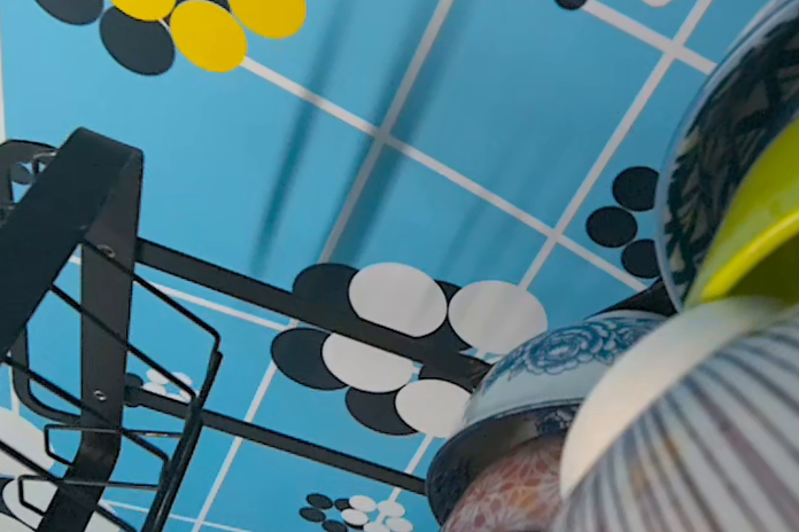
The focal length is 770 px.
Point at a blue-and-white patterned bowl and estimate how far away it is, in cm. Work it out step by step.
Pixel: (522, 406)
Endpoints: (431, 509), (606, 312)
Size in the image = √((606 - 431)² + (509 - 312)²) = 264 px
Physical size ≈ 7.1 cm
Depth = focal length · physical size / size in the image = 770 · 7.1 / 264 = 20.7 cm
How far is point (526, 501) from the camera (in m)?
0.18
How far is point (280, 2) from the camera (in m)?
0.32
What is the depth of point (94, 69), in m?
0.35
